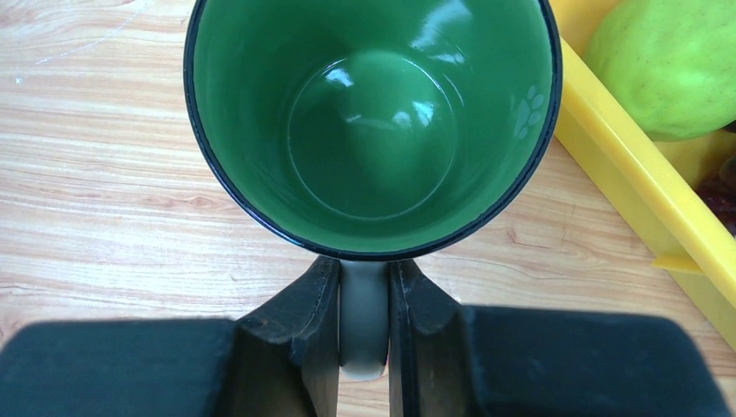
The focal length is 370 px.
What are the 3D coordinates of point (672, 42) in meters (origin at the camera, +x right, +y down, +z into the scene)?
(0.120, -0.064, 0.143)

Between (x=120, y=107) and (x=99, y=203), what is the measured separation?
0.056 m

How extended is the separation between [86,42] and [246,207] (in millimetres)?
197

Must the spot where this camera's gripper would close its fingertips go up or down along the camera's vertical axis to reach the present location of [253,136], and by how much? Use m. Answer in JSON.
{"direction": "up", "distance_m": 0.041}

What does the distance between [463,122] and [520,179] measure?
1.99 inches

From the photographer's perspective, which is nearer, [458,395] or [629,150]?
[458,395]

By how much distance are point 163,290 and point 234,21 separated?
6.37 inches

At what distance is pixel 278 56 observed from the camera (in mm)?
130

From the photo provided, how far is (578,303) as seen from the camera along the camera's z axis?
0.674ft

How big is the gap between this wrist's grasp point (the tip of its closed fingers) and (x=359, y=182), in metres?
0.028

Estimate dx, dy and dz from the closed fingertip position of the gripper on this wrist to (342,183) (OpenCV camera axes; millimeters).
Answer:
(-3, -27, 2)

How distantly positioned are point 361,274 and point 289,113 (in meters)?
0.074

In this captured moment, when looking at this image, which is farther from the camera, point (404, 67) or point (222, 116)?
point (404, 67)

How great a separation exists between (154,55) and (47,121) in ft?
0.237

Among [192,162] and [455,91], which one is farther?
[192,162]

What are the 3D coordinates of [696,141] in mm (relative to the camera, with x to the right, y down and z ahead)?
(179, -35, 199)

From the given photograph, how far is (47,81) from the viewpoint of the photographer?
0.694 feet

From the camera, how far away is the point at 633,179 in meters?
0.148

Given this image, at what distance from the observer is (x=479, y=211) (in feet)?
0.314

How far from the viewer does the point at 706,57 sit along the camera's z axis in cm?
13.9

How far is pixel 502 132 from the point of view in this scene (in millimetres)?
115

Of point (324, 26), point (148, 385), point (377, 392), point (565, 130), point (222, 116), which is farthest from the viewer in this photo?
point (377, 392)

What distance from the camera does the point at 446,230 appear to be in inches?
3.79

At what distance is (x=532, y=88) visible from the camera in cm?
10.2

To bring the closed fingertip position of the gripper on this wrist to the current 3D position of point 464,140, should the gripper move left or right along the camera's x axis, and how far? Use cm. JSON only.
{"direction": "right", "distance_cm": 4.3}

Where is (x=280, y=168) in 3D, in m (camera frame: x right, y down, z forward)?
(-0.031, -0.014, 0.140)

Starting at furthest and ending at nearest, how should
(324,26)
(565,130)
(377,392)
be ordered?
(377,392), (565,130), (324,26)
